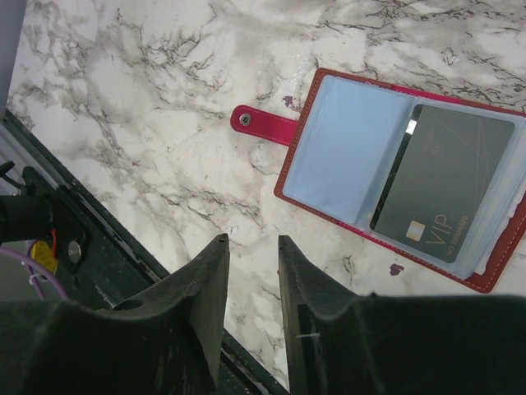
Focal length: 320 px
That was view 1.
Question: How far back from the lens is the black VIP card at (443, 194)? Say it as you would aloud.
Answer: nineteen centimetres

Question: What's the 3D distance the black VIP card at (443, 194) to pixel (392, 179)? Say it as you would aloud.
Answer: three centimetres

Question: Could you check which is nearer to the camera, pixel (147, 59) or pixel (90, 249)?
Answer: pixel (147, 59)

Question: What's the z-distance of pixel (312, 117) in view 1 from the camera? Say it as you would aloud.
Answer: twenty-four centimetres

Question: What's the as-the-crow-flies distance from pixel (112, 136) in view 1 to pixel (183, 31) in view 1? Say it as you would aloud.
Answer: fifteen centimetres

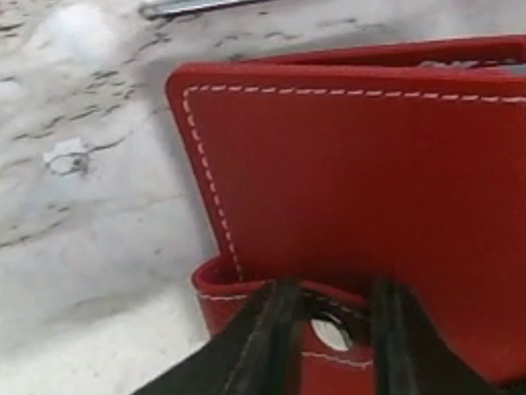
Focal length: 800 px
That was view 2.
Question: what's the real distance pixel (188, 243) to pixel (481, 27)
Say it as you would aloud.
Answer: eight centimetres

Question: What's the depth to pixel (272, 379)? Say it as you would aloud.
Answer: eleven centimetres

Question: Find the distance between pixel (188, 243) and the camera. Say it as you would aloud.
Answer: sixteen centimetres

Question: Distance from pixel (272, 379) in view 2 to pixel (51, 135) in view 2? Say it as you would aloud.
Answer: six centimetres

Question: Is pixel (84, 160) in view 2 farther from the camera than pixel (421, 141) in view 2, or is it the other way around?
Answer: pixel (84, 160) in view 2

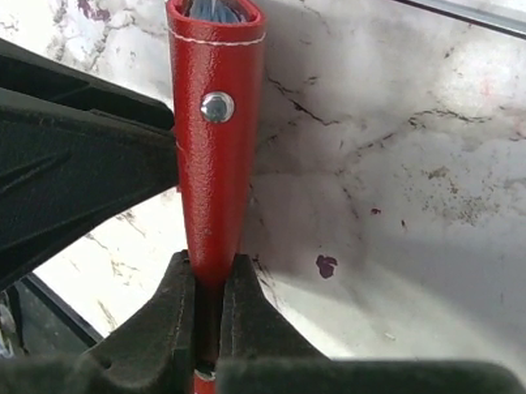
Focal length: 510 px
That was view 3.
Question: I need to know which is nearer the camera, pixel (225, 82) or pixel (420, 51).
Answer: pixel (225, 82)

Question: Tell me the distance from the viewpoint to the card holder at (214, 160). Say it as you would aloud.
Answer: eleven centimetres

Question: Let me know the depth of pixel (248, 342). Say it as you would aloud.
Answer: eight centimetres

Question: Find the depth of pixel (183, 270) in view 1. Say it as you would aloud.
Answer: ten centimetres

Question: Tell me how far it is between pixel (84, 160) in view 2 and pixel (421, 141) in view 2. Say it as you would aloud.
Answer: six centimetres

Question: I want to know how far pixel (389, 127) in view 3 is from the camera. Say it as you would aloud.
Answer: fourteen centimetres

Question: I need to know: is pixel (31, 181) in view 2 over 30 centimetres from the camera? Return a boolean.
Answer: false

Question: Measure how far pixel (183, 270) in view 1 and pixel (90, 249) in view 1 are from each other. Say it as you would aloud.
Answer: thirty-eight centimetres

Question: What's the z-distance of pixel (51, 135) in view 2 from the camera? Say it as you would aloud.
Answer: fifteen centimetres

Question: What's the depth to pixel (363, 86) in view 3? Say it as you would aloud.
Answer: fourteen centimetres

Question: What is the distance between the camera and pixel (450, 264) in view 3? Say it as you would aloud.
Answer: fourteen centimetres

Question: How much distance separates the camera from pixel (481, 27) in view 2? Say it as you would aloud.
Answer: sixteen centimetres

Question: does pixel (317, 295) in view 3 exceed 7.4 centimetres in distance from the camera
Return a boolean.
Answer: true

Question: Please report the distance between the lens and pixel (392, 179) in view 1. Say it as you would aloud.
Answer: twenty-one centimetres

